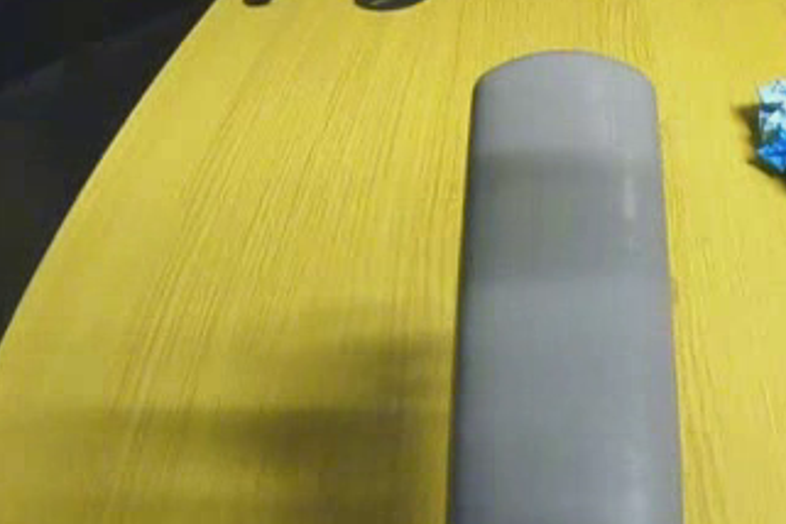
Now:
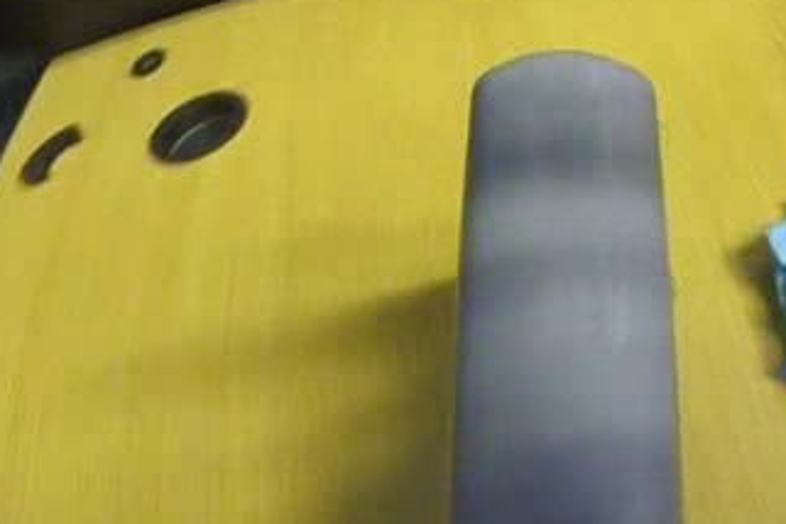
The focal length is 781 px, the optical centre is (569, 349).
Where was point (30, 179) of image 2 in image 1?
[252, 3]
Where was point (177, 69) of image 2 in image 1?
out of view
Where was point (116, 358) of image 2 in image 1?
[320, 101]
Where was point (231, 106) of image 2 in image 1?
out of view
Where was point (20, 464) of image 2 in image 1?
[229, 145]
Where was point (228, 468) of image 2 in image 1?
[397, 155]
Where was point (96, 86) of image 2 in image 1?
out of view
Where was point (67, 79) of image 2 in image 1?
out of view
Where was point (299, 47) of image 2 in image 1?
out of view
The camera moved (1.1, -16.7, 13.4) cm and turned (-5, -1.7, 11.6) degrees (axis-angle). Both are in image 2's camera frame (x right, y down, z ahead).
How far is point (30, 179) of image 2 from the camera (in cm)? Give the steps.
Match in image 1: (252, 3)
Lens distortion: too large to triangulate
Depth: about 32.6 cm
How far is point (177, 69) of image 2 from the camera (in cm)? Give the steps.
Match in image 1: out of view, so can't triangulate
Depth: about 36.1 cm
